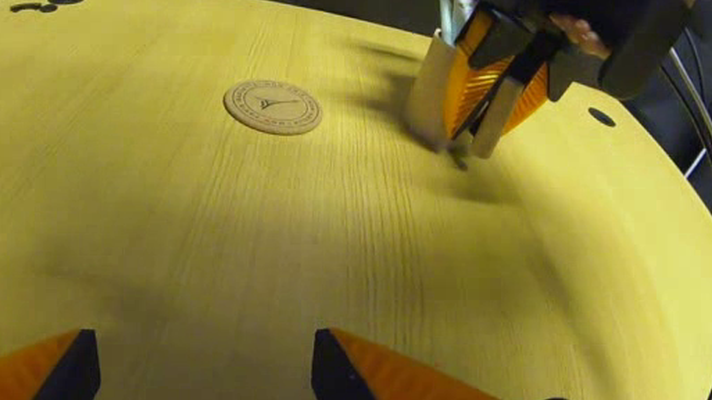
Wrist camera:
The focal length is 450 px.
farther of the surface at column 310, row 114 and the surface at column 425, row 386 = the surface at column 310, row 114
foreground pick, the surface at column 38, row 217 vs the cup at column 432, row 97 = the surface at column 38, row 217
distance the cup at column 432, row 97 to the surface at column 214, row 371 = 30.9 cm
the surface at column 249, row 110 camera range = 37.0 cm
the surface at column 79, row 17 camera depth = 41.7 cm
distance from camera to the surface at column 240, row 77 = 41.3 cm
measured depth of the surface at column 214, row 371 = 19.2 cm
